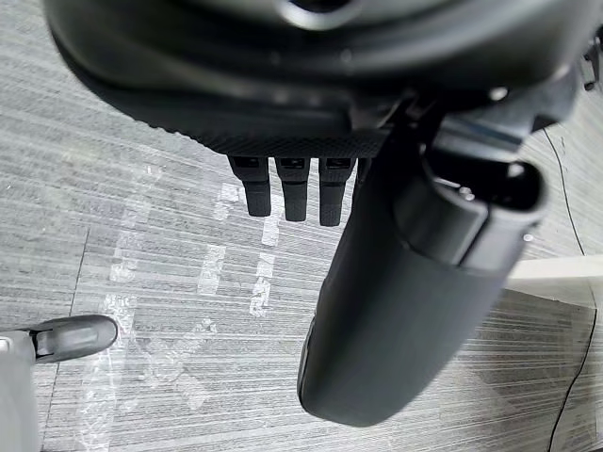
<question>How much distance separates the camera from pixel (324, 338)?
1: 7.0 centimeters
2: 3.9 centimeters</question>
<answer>1: 7.0 centimeters</answer>
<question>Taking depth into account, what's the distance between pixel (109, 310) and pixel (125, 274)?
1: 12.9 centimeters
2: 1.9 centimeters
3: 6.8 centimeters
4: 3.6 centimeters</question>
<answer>3: 6.8 centimeters</answer>
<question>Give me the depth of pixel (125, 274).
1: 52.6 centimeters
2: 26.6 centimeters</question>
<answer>1: 52.6 centimeters</answer>
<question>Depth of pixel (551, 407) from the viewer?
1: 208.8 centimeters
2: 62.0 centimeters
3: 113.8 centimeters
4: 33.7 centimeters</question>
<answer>3: 113.8 centimeters</answer>
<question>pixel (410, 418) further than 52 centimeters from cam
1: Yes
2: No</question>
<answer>1: Yes</answer>
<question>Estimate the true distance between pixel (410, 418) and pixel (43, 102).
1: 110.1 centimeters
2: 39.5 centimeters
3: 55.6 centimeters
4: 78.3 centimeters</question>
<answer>1: 110.1 centimeters</answer>
